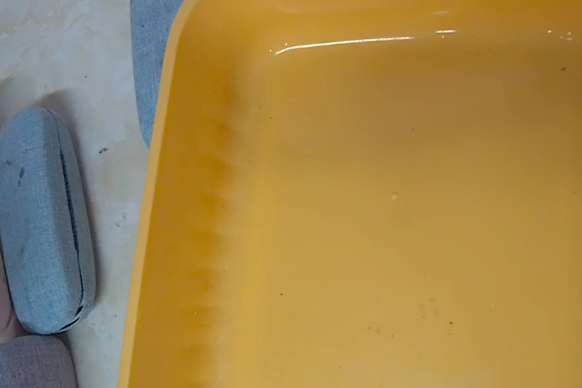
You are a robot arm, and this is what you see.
Give me a length estimate for the blue case at (43, 216). Use a full sentence.
In the real world, the longest dimension of the blue case at (43, 216) is about 15.8 cm.
is the blue case at (43, 216) over 3 cm wide
yep
How far is the blue case at (43, 216) from where the picture was taken? Use a full sentence.
Looking through the camera, the blue case at (43, 216) is about 31.3 cm away.
